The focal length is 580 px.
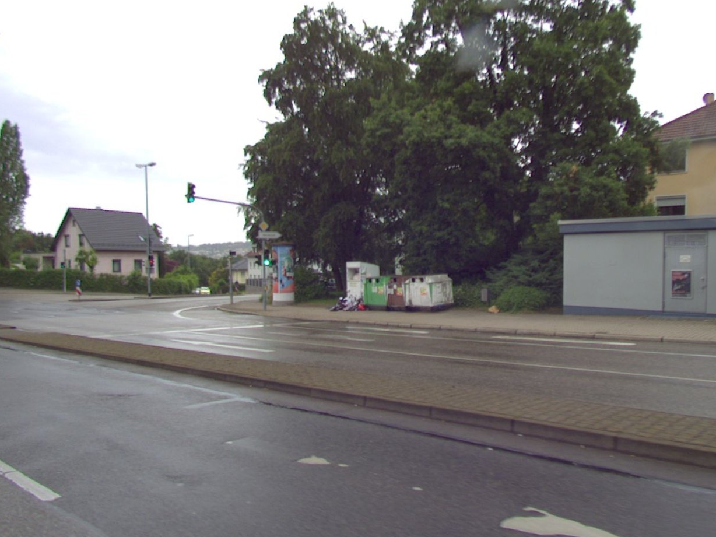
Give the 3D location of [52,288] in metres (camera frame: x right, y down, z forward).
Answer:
(-29.21, 1.96, 57.37)

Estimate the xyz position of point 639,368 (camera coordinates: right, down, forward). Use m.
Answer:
(4.68, 1.62, 9.39)

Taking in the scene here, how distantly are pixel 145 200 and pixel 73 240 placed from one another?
27.1 meters

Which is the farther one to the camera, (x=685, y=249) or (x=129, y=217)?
(x=129, y=217)

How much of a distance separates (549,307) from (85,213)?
61.9 metres

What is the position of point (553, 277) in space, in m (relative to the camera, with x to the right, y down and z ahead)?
(8.01, 0.36, 23.39)

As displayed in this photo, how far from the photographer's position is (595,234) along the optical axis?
792 inches

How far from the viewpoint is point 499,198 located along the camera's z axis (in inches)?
1026

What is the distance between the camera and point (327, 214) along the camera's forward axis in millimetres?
32283

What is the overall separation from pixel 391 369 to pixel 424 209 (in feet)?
66.4

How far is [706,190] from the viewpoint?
34.8 m

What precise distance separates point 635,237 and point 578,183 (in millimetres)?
5389

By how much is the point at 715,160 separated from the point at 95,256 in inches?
2406

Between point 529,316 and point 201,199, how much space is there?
15475 millimetres

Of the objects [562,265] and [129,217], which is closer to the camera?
[562,265]

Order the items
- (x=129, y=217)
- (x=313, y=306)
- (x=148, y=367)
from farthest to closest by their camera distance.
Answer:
(x=129, y=217) → (x=313, y=306) → (x=148, y=367)

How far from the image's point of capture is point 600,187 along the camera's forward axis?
22.7m

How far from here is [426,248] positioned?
28186mm

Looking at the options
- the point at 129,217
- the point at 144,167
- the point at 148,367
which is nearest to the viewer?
the point at 148,367

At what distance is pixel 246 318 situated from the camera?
26321 millimetres

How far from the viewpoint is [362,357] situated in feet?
39.5

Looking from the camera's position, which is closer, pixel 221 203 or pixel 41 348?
pixel 41 348

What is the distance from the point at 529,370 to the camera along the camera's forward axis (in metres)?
9.70
